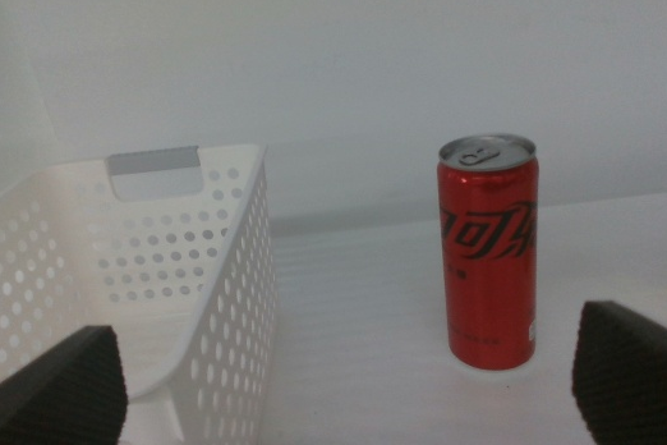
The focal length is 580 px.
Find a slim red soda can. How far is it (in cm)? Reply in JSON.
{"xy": [487, 168], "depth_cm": 31.1}
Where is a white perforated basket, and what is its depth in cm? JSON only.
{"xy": [73, 257], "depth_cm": 46.3}
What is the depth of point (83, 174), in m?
0.432
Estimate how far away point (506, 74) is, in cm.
56.7
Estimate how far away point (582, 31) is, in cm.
54.7
